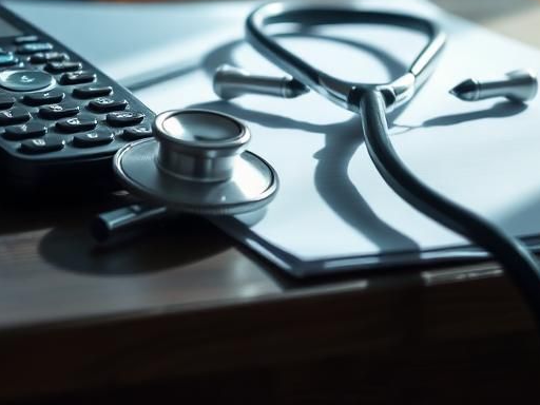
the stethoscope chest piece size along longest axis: 0.046 m
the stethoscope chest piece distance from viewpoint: 0.520 m
